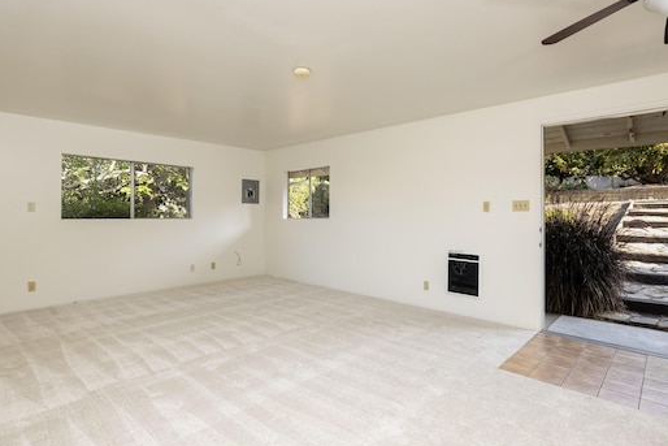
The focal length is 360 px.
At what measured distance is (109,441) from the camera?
184 cm

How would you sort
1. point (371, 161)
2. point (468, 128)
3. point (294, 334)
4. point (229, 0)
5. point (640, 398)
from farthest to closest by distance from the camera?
point (371, 161)
point (468, 128)
point (294, 334)
point (640, 398)
point (229, 0)

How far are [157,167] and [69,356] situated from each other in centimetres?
331

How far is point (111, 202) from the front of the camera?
5070mm

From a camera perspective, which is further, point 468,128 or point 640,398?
point 468,128

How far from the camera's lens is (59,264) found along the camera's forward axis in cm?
457

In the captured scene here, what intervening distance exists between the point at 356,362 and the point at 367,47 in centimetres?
237

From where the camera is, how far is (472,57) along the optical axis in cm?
272

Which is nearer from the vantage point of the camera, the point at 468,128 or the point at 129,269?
the point at 468,128

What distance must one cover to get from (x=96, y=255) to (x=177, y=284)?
1220mm

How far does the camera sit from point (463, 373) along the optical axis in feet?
8.77

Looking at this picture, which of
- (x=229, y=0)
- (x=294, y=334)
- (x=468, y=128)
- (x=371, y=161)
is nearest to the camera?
(x=229, y=0)

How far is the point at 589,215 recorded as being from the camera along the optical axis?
4.77 metres

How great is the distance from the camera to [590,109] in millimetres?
3413

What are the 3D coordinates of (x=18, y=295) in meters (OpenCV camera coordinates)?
(-3.79, 0.87, 4.28)

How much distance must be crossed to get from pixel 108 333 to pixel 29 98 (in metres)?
2.52

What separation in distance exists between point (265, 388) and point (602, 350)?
115 inches

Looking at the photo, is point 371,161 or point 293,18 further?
point 371,161

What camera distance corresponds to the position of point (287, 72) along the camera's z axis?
9.76 feet

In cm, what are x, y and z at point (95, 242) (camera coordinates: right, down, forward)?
(-326, 26, 488)

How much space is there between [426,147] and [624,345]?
2815 mm

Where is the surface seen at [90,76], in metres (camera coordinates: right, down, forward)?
(-2.10, -1.26, 3.05)

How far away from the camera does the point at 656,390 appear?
2472mm
